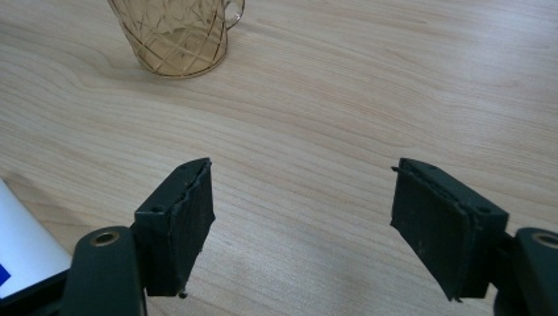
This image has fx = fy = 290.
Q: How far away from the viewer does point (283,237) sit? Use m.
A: It's roughly 0.14 m from the lens.
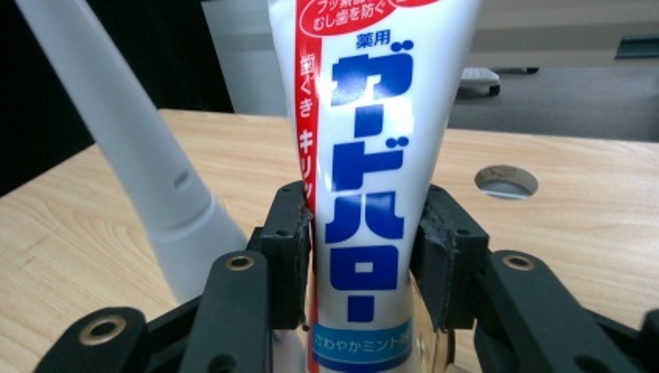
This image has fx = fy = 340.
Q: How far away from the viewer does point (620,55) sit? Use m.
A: It's roughly 0.97 m from the lens.
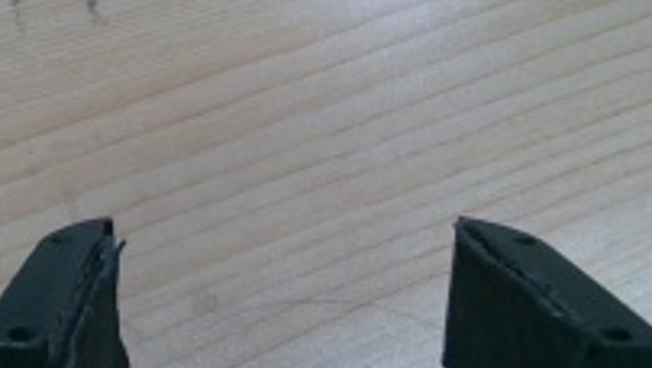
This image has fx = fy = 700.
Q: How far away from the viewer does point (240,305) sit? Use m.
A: It's roughly 0.14 m from the lens.
